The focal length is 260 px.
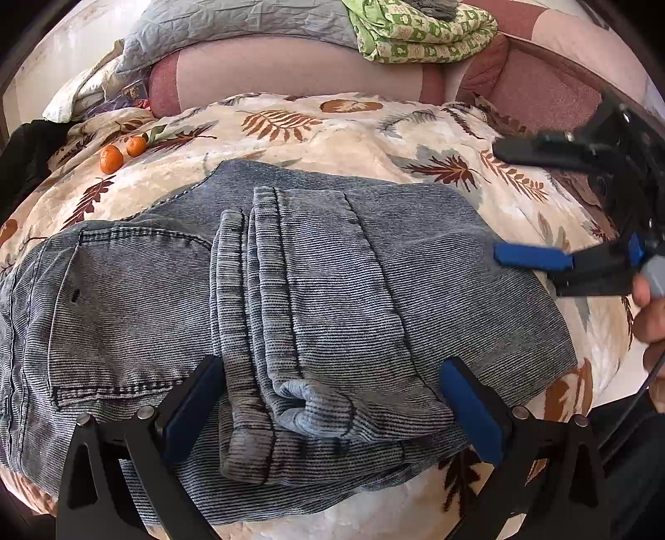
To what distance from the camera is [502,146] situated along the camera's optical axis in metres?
0.09

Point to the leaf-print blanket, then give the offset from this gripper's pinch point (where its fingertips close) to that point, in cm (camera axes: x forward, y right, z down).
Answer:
(374, 137), offset (13.7, 5.2, -21.3)

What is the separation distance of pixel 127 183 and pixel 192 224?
0.577 feet

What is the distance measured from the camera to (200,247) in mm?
139

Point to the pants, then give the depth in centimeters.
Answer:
[266, 299], 11.8 centimeters

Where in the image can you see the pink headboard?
[290,70]

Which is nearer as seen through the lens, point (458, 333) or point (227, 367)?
point (227, 367)

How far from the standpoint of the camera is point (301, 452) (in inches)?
2.95

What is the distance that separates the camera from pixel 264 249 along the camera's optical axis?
134 mm

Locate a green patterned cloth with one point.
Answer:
(420,33)

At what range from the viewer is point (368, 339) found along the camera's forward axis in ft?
0.38

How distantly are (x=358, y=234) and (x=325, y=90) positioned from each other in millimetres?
553

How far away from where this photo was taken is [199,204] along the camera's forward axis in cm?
17.1

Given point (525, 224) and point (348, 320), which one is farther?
point (525, 224)

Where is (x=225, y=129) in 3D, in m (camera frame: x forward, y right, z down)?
(0.301, -0.156, -0.229)

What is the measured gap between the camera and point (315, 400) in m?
0.08

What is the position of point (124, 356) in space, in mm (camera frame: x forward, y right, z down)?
(92, -102, 35)

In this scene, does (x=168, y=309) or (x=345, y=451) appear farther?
(x=168, y=309)

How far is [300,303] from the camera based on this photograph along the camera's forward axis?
121 millimetres

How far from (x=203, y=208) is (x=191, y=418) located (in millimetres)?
152

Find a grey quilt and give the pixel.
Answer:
[233, 29]

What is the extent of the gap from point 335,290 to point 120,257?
13.3 cm
